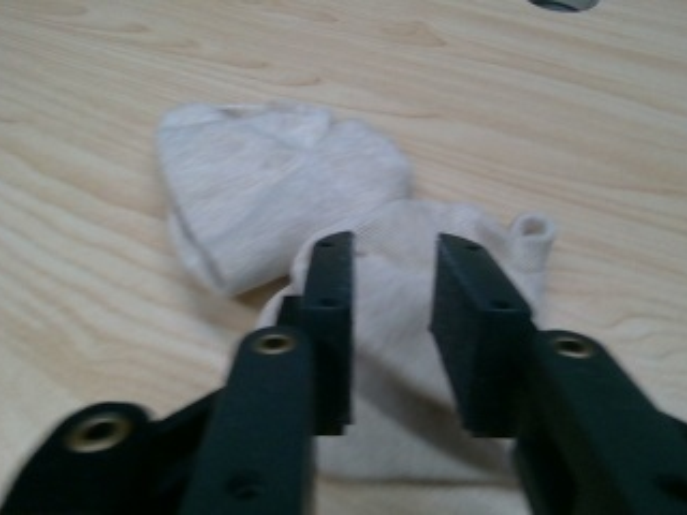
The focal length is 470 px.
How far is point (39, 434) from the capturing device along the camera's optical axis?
0.14 metres

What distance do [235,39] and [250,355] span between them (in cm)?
24.7

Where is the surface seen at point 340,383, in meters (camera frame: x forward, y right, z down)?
(0.072, 0.000, 0.019)

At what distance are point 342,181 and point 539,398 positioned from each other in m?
0.12

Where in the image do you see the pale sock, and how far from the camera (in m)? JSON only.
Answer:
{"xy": [310, 204], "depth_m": 0.159}

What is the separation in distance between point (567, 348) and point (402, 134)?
16.5 centimetres

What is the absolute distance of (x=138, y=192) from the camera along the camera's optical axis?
7.87 inches

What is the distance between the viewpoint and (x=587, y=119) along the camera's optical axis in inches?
8.64

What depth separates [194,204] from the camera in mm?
166

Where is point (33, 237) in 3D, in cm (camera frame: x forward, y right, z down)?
(18.8, -12.4, -0.8)

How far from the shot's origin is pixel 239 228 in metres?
0.15

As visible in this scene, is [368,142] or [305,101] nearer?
[368,142]

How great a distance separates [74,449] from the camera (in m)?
0.06

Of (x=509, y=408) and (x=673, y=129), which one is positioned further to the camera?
(x=673, y=129)

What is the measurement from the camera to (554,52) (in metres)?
0.25

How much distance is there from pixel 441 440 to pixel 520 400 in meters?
0.06

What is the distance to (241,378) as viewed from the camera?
0.06m

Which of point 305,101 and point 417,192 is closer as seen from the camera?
point 417,192
